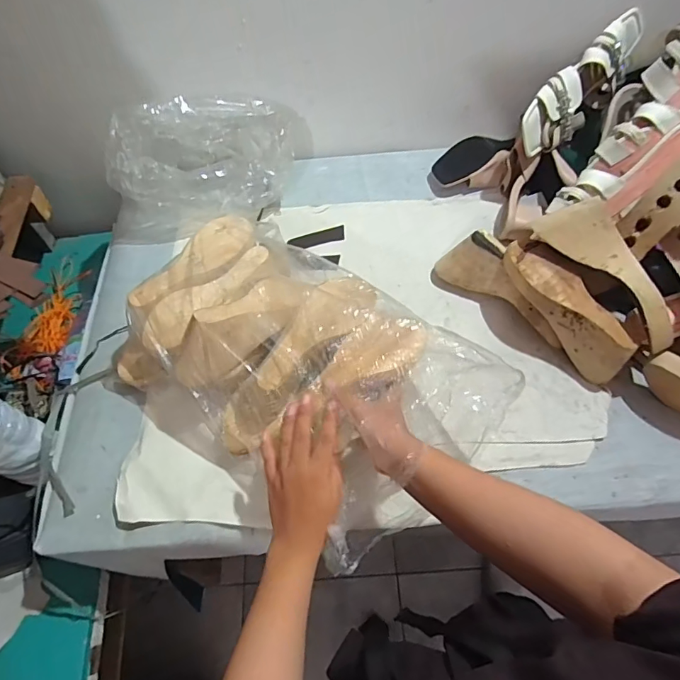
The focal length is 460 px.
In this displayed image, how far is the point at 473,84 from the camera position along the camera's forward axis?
80.4 cm

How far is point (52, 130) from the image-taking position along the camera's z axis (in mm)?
858

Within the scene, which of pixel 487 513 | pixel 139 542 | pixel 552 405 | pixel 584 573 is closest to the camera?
pixel 584 573

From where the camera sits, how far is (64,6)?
75.6 centimetres

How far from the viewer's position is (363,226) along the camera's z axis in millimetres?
793

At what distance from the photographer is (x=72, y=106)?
2.808 feet

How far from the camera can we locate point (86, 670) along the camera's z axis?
61.9 cm

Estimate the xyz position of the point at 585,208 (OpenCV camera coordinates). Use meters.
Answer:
(0.315, -0.168, 0.584)

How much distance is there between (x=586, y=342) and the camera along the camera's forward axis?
1.973 ft

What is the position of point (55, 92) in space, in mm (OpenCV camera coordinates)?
(-516, -449, 826)

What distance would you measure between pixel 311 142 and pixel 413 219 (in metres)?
0.263

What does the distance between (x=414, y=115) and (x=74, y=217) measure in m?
0.735

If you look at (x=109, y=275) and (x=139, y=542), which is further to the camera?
(x=109, y=275)

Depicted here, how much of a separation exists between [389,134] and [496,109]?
0.648 ft

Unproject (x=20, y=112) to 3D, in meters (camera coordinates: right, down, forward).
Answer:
(-0.569, -0.404, 0.810)

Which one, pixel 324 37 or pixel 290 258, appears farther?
pixel 324 37

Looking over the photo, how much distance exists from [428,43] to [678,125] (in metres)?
0.415

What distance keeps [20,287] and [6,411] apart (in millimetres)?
217

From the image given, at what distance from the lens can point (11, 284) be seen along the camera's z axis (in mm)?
690

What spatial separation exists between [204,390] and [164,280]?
0.162m

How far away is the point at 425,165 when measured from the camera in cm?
85.2

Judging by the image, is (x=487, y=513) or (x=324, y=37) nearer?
(x=487, y=513)

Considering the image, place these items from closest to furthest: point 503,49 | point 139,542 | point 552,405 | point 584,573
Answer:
point 584,573 < point 139,542 < point 552,405 < point 503,49
